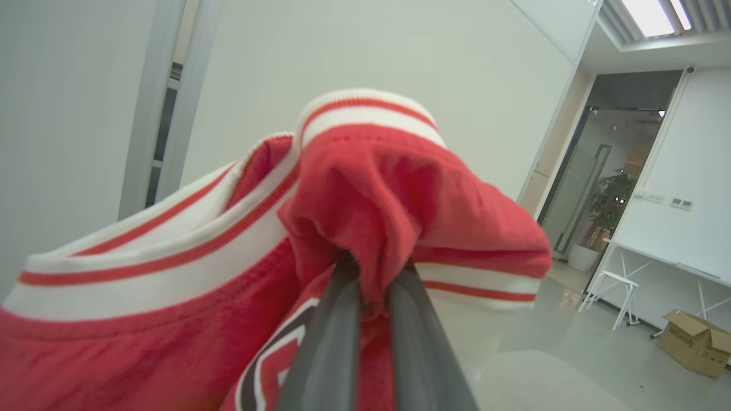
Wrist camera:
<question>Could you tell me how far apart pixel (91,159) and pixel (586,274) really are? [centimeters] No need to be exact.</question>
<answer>517 centimeters</answer>
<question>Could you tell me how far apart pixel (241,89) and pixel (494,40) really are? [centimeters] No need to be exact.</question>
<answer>66 centimeters</answer>
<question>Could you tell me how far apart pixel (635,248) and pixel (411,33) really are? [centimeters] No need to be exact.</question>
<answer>334 centimeters</answer>
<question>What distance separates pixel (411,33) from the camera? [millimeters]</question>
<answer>637 millimeters</answer>
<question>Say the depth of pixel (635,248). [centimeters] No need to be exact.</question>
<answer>264 centimeters</answer>
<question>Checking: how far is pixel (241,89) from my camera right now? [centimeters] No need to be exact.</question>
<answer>53 centimeters</answer>
